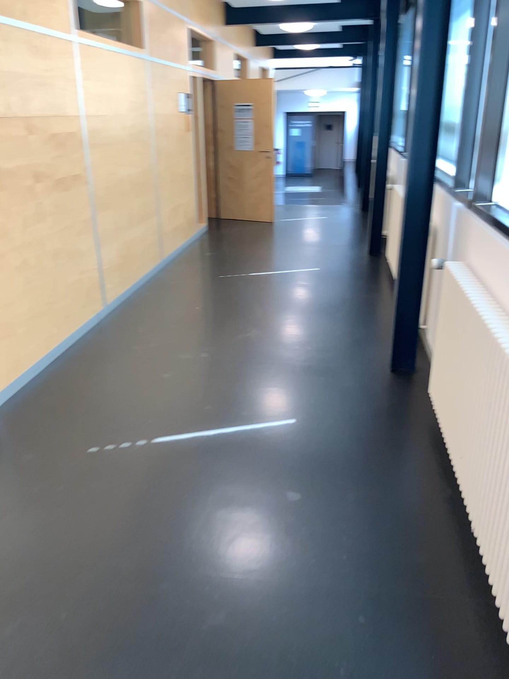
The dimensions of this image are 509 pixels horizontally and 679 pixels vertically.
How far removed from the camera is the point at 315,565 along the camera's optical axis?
2.10 meters

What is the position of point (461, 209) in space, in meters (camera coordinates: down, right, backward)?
(-0.64, 1.09, -2.97)

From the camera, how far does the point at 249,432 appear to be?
9.80 feet

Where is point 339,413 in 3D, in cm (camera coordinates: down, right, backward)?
(45, 48, -314)

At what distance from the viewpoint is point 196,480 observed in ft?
8.54

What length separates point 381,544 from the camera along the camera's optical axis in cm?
219

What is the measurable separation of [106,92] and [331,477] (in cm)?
360

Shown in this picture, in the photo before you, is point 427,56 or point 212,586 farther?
point 427,56

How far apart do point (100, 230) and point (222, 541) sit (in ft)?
10.3

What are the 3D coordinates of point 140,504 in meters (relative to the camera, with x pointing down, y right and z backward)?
(0.74, -0.49, -2.44)

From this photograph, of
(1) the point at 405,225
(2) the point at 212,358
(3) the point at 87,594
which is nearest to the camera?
(3) the point at 87,594

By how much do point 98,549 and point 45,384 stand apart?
1613 mm

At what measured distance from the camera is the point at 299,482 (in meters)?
2.58

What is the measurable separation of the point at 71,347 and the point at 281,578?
2579mm

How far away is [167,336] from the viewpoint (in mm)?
4258

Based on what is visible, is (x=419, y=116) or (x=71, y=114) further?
(x=71, y=114)

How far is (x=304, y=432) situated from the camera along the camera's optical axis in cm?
298

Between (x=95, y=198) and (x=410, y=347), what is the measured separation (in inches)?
105

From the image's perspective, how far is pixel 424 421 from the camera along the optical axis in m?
3.06

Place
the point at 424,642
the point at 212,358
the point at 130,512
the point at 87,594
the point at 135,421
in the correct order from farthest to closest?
the point at 212,358
the point at 135,421
the point at 130,512
the point at 87,594
the point at 424,642

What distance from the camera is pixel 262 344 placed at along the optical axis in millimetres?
4070

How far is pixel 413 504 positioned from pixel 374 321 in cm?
224

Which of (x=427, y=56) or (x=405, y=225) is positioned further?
(x=405, y=225)
